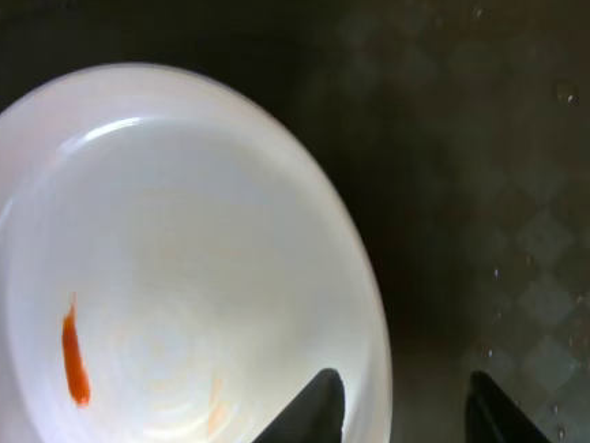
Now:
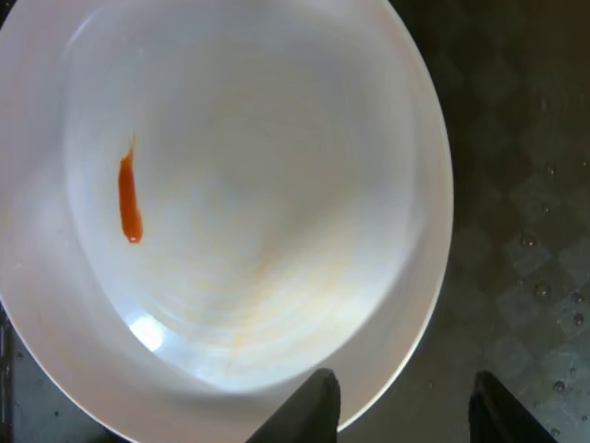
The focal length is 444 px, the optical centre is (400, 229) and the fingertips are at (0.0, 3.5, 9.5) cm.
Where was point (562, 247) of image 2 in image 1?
[524, 352]
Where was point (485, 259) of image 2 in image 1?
[445, 377]
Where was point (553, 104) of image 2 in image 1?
[484, 203]
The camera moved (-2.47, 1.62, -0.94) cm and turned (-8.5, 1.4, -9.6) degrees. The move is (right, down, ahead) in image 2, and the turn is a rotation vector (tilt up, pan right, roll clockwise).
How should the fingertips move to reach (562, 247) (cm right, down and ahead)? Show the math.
Same point in image 1: (524, 352)
Lens distortion: small
Corrected for the turn = (524, 352) rotated by (8.5, -1.4, 9.6) degrees = (493, 300)
Disparity in x = 493 - 562 = -69 px
Pixels from centre = 493 - 400 = 93 px
Depth = (focal length × move right - pixels from centre × move ahead) / disparity = (444 × (-2.47) - 93 × (-0.94)) / (-69) = (-1096.68 - (-87.42)) / (-69) = -1009.26 / (-69) = 14.6 cm
Right of the camera = (x - centre x) × depth / focal length = (562 - 400) × 14.6 / 444 = 5.3 cm
Down from the camera = (y - centre y) × depth / focal length = (247 - 229) × 14.6 / 444 = 0.6 cm
From the fingertips = (right, down, depth) - fingertips = (5.3, 0.6, 14.6) - (0.0, 3.5, 9.5) = (5.3, -2.9, 5.1) cm
Between the fingers? no
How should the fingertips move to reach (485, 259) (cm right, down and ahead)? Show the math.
Same point in image 1: (445, 377)
Lens distortion: small
Corrected for the turn = (445, 377) rotated by (8.5, -1.4, 9.6) degrees = (414, 311)
Disparity in x = 414 - 485 = -71 px
Pixels from centre = 414 - 400 = 14 px
Depth = (focal length × move right - pixels from centre × move ahead) / disparity = (444 × (-2.47) - 14 × (-0.94)) / (-71) = (-1096.68 - (-13.16)) / (-71) = -1083.52 / (-71) = 15.3 cm
Right of the camera = (x - centre x) × depth / focal length = (485 - 400) × 15.3 / 444 = 2.9 cm
Down from the camera = (y - centre y) × depth / focal length = (259 - 229) × 15.3 / 444 = 1.0 cm
From the fingertips = (right, down, depth) - fingertips = (2.9, 1.0, 15.3) - (0.0, 3.5, 9.5) = (2.9, -2.5, 5.8) cm
Between the fingers? no
